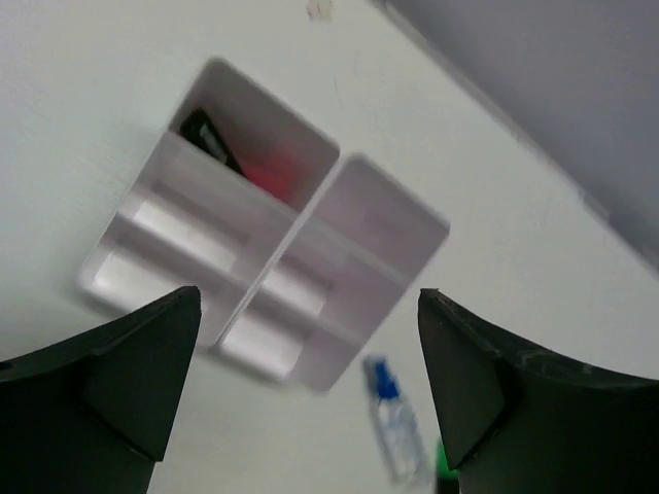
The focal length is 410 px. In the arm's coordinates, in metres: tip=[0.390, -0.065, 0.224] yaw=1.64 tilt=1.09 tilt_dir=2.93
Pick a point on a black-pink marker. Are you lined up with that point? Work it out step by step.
Black-pink marker: at (221, 148)
Spot straight below the gripper: (199, 300)
Error right in the image ≈ -0.001 m
Error up in the image ≈ 0.108 m
Image right, in the arm's axes = (cos(yaw), sin(yaw)) = (cos(1.64), sin(1.64)) = (-0.069, 0.998)
Image up, in the arm's axes = (-sin(yaw), cos(yaw)) = (-0.998, -0.069)
Move = error right * image right + error up * image up = -0.001 * (-0.069, 0.998) + 0.108 * (-0.998, -0.069) = (-0.108, -0.008) m
Target = tip + move = (0.390, -0.065) + (-0.108, -0.008) = (0.282, -0.073) m
Length of the move = sqrt((-0.108)^2 + (-0.008)^2) = 0.108 m
Lined up (within 0.02 m)? 0.108 >= 0.02, so no
